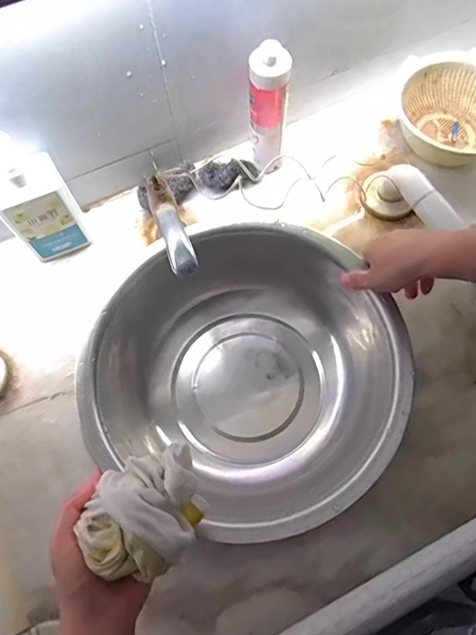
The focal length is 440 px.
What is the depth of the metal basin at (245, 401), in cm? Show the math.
Endpoints: (74, 382), (414, 382)
True size: about 41.2 cm
Size in pixels = 414 - 74 = 340 px
Depth = focal length * true size / size in pixels = 440 * 41.2 / 340 = 53.3 cm
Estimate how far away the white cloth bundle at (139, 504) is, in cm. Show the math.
Endpoints: (147, 455), (146, 583)
True size: about 10.0 cm
Size in pixels = sqrt((147 - 146)^2 + (583 - 455)^2) = 128 px
Depth = focal length * true size / size in pixels = 440 * 10.0 / 128 = 34.4 cm
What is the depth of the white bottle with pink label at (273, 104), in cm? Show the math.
Endpoints: (268, 38), (268, 164)
True size: about 16.4 cm
Size in pixels = 164 - 38 = 126 px
Depth = focal length * true size / size in pixels = 440 * 16.4 / 126 = 57.3 cm
